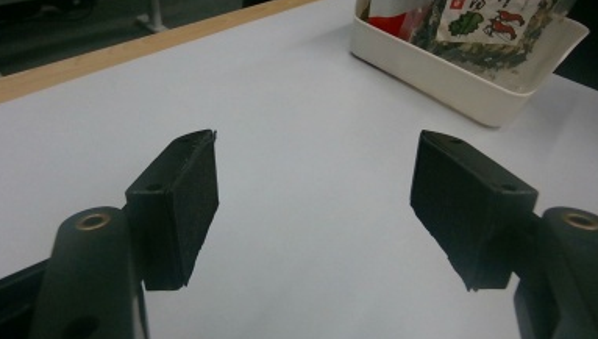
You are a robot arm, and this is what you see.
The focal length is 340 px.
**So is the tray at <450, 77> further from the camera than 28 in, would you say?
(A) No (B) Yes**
(A)

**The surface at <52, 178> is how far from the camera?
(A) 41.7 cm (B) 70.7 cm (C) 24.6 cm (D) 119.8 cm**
(C)

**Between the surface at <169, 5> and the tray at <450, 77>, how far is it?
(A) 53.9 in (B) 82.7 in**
(B)

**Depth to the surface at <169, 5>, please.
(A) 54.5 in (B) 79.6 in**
(B)

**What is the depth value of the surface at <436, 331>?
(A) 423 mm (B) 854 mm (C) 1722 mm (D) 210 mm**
(D)

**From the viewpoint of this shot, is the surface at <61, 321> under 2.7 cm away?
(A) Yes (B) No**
(B)

